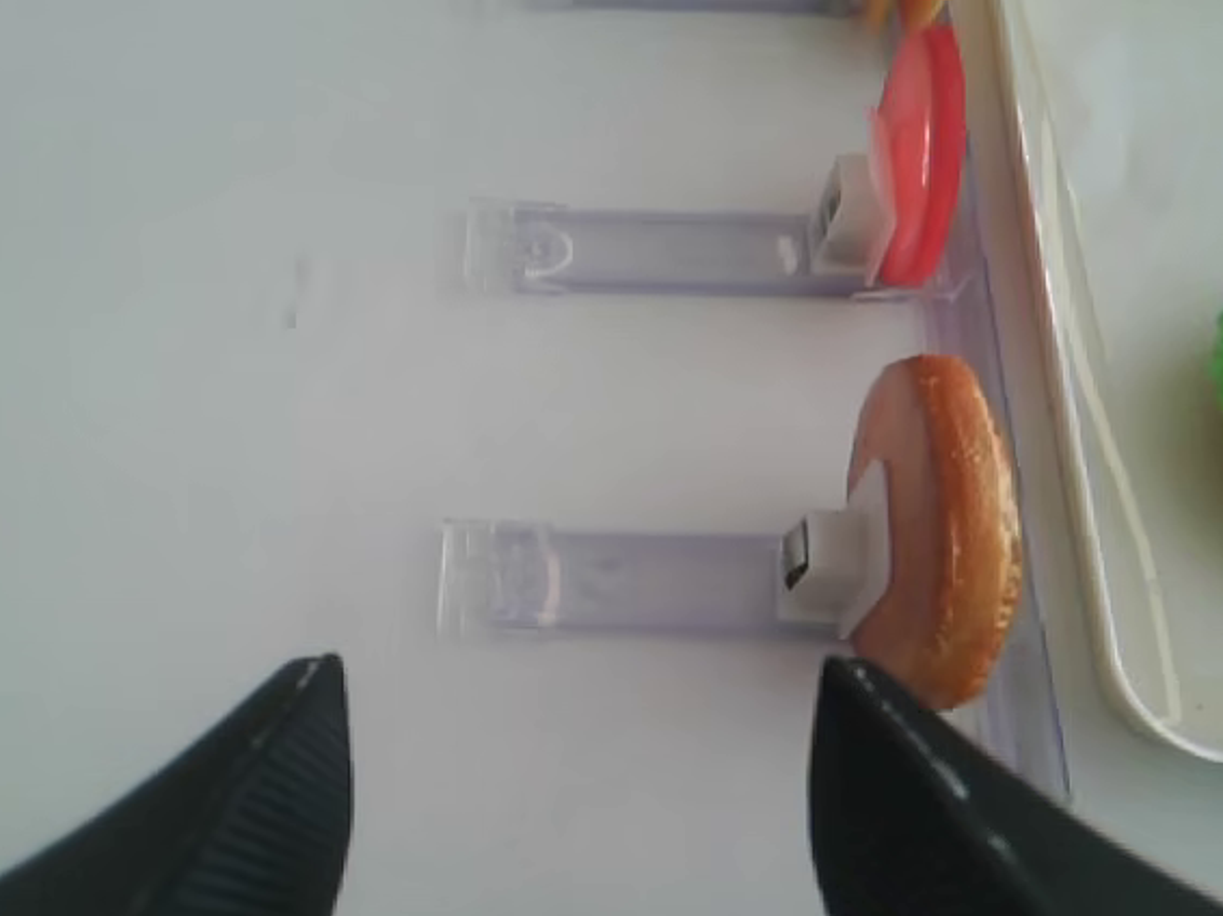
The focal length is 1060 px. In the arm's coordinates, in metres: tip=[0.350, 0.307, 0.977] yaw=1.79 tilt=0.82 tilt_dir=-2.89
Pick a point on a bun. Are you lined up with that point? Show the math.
Bun: pixel (941, 526)
Going straight down, the gripper lands at: (600, 858)
Error right in the image ≈ 0.083 m
Error up in the image ≈ 0.065 m
Image right, in the arm's axes = (cos(yaw), sin(yaw)) = (cos(1.79), sin(1.79)) = (-0.217, 0.976)
Image up, in the arm's axes = (-sin(yaw), cos(yaw)) = (-0.976, -0.217)
Move = error right · image right + error up · image up = 0.083 · (-0.217, 0.976) + 0.065 · (-0.976, -0.217) = (-0.081, 0.067) m
Target = tip + move = (0.350, 0.307) + (-0.081, 0.067) = (0.269, 0.374) m
Distance to move = √((-0.081)² + 0.067²) = 0.105 m
Lined up (within 0.02 m)? 0.105 ≥ 0.02, so no
